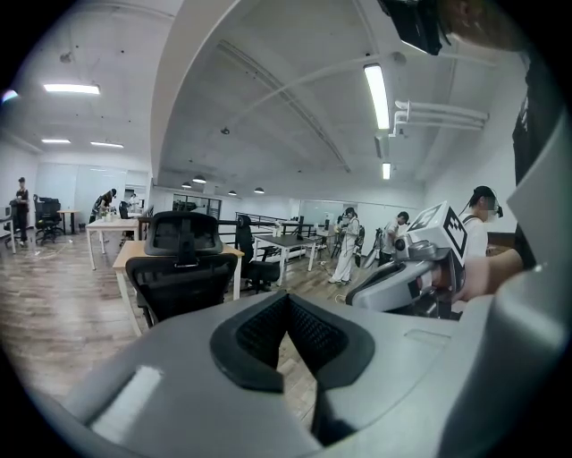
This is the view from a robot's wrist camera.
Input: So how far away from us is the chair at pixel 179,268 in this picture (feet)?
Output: Around 1.5 feet
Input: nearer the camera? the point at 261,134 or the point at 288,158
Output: The point at 261,134
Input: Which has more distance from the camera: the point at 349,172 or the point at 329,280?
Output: The point at 349,172
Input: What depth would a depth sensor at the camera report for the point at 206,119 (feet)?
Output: Around 8.6 feet
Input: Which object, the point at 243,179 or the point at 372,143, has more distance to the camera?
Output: The point at 243,179
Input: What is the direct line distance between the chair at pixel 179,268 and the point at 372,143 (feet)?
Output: Around 14.6 feet
